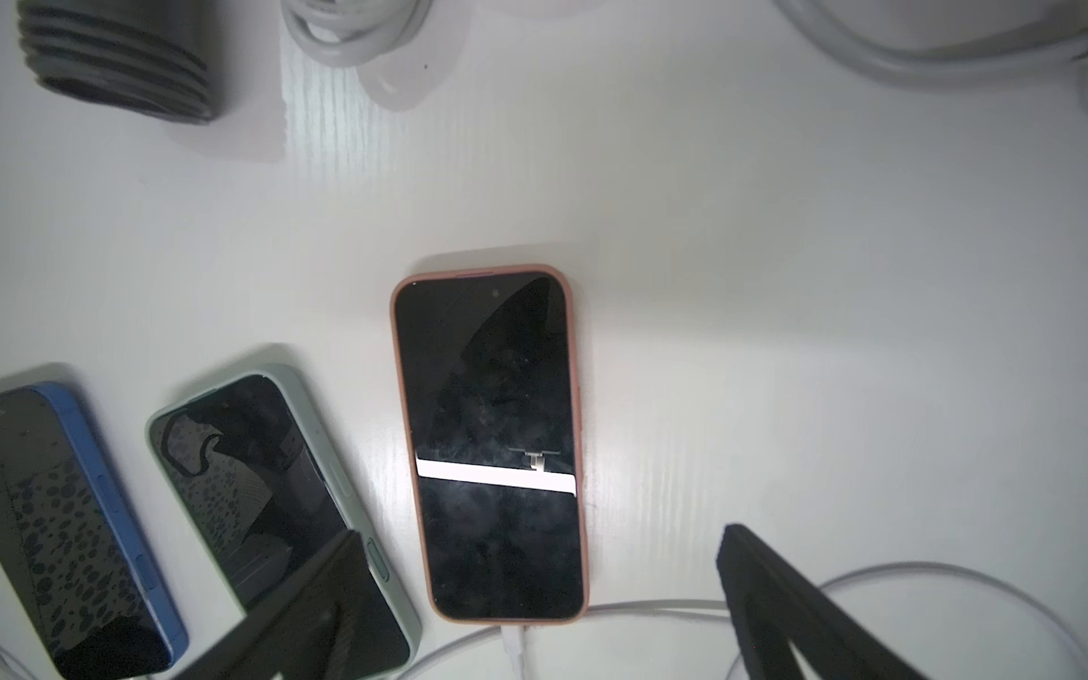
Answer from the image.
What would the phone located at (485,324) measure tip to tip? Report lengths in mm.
147 millimeters.

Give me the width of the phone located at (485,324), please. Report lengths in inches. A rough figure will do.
3 inches.

